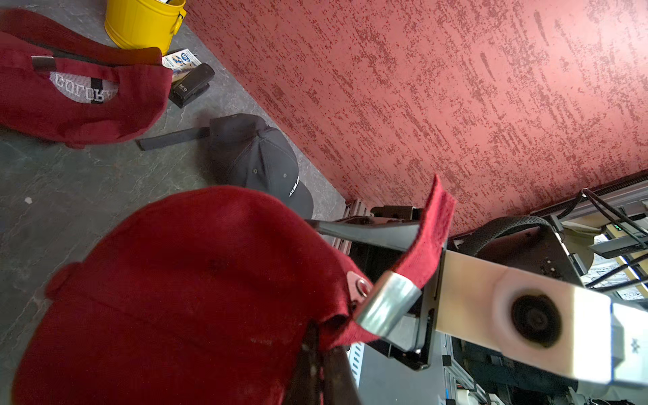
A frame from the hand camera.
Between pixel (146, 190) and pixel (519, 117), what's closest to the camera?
pixel (146, 190)
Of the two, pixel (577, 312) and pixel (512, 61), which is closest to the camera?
pixel (577, 312)
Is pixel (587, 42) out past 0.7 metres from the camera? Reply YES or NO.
NO
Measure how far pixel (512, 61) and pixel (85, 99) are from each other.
0.743 metres
